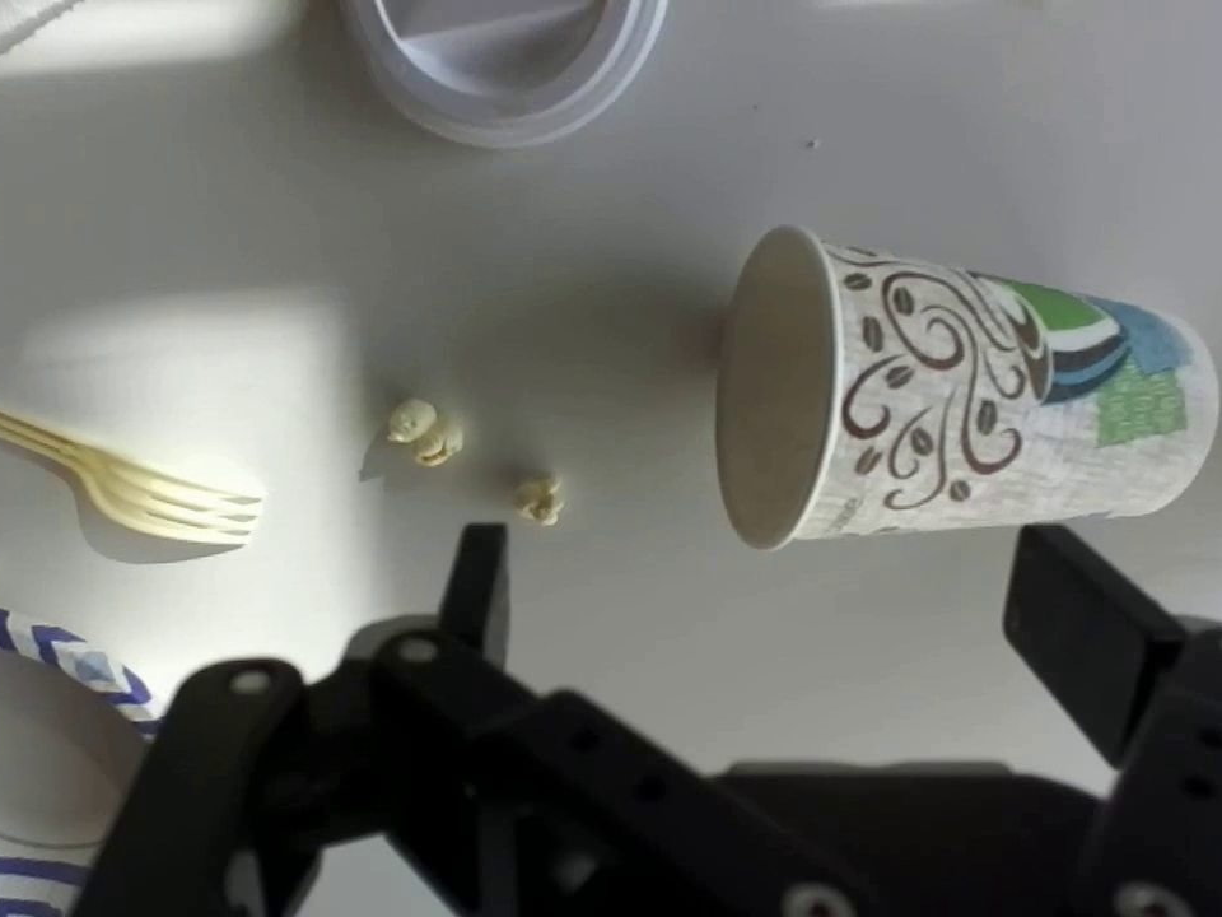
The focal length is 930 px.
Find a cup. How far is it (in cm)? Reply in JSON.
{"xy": [950, 396], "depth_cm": 20.3}
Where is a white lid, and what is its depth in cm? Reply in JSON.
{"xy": [503, 71], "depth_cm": 25.3}
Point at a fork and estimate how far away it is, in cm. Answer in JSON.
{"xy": [169, 507], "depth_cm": 31.1}
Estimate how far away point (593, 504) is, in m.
0.320
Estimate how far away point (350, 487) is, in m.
0.318
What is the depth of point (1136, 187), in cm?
27.8
